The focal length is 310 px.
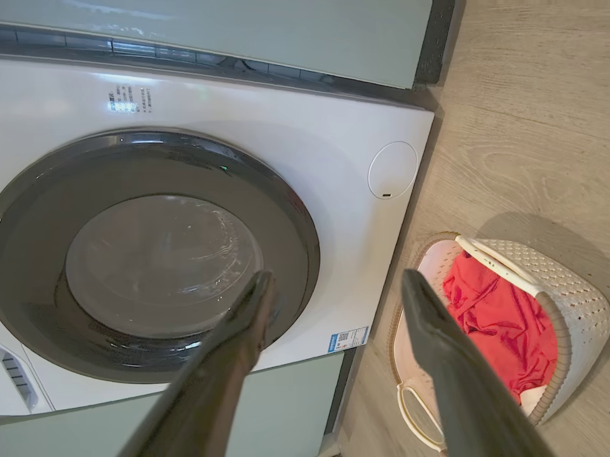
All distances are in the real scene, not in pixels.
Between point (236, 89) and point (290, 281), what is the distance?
337 mm

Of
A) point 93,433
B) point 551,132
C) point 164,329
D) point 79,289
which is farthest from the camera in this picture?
point 93,433

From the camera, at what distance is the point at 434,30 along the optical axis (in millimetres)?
497

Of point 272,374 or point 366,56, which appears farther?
point 272,374

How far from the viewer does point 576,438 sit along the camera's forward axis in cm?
36.1

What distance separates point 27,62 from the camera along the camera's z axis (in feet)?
1.196

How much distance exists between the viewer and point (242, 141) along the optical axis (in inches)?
18.45

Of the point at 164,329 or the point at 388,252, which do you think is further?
the point at 388,252

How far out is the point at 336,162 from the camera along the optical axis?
0.535 metres

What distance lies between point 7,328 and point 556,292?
702mm

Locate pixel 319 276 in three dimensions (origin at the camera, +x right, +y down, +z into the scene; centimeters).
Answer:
(3.0, 9.9, 65.0)

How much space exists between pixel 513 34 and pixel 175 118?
1.663 ft

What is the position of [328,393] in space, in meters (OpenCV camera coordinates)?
(0.067, 0.486, 0.918)

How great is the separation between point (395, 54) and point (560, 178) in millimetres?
309

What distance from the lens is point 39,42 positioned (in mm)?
373

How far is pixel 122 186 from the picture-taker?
42.9 centimetres

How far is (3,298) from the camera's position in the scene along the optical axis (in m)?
0.432
